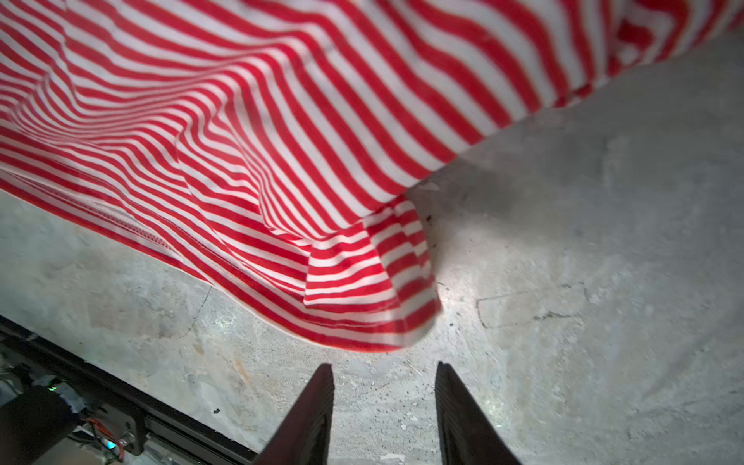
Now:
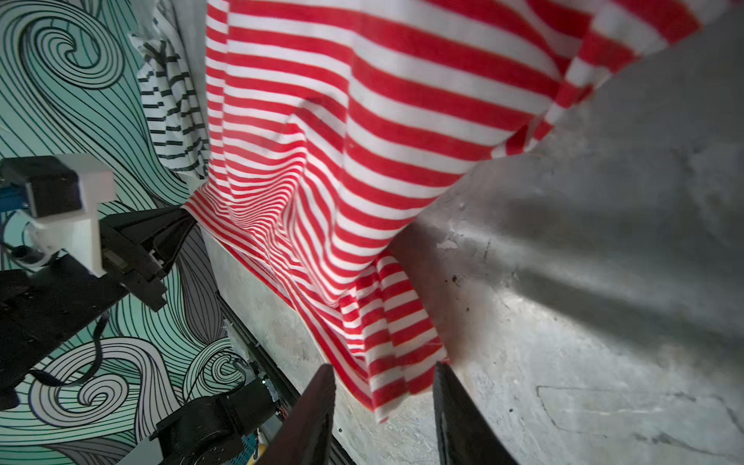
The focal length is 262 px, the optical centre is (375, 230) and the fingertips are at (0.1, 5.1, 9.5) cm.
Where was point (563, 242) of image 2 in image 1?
[525, 190]
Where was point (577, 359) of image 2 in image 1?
[513, 274]
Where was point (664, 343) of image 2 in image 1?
[565, 255]
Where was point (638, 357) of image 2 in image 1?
[549, 266]
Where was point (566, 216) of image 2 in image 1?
[533, 170]
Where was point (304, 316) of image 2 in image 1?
[209, 272]
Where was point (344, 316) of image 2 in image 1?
[324, 267]
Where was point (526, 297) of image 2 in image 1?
[489, 232]
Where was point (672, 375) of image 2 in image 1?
[564, 274]
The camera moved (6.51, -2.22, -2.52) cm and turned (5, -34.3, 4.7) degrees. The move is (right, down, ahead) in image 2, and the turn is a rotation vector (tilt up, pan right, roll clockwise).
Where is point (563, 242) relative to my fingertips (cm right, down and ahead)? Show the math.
In image 1: (525, 190)
Lens distortion: small
Corrected for the turn = (525, 190) rotated by (-5, 34.3, -4.7) degrees = (895, 153)
Parallax in x = 895 − 563 = 332 px
Pixels from centre = 895 − 375 = 520 px
Depth = (focal length × move right − pixels from centre × move ahead) ÷ parallax = (262 × 6.51 − 520 × (-2.52)) ÷ 332 = (1705.62 − (-1310.4)) ÷ 332 = 3016.02 ÷ 332 = 9.1 cm
Right of the camera = (x − centre x) × depth ÷ focal length = (563 − 375) × 9.1 ÷ 262 = 6.5 cm
Down from the camera = (y − centre y) × depth ÷ focal length = (242 − 230) × 9.1 ÷ 262 = 0.4 cm
Offset = (right, down, depth) − fingertips = (6.5, 0.4, 9.1) − (0.1, 5.1, 9.5) = (6.4, -4.7, -0.4) cm
Would closing now pinch that exact spot? no
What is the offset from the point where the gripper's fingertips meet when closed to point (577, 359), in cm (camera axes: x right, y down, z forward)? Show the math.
In image 1: (513, 274)
Lens distortion: small
Corrected for the turn = (513, 274) rotated by (-5, 34.3, -4.7) degrees = (892, 318)
Parallax in x = 892 − 577 = 315 px
Pixels from centre = 892 − 375 = 517 px
Depth = (focal length × move right − pixels from centre × move ahead) ÷ parallax = (262 × 6.51 − 517 × (-2.52)) ÷ 315 = (1705.62 − (-1302.84)) ÷ 315 = 3008.46 ÷ 315 = 9.6 cm
Right of the camera ≈ 7.4 cm
Down from the camera ≈ 4.4 cm
Offset = (right, down, depth) − fingertips = (7.4, 4.4, 9.6) − (0.1, 5.1, 9.5) = (7.3, -0.7, 0.1) cm
Would closing now pinch that exact spot? no
